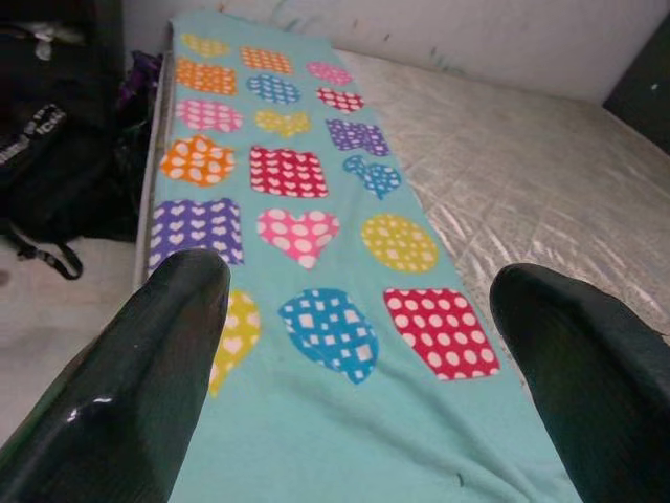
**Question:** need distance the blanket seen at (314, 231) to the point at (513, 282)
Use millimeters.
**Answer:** approximately 578 mm

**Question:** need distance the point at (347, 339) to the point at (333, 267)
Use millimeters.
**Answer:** approximately 122 mm

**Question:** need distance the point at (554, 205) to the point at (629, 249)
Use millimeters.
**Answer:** approximately 182 mm

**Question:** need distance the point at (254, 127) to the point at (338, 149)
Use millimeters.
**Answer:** approximately 174 mm

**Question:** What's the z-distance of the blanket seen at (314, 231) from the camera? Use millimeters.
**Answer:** approximately 668 mm

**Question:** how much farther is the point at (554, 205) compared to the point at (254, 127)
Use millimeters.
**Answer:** approximately 158 mm

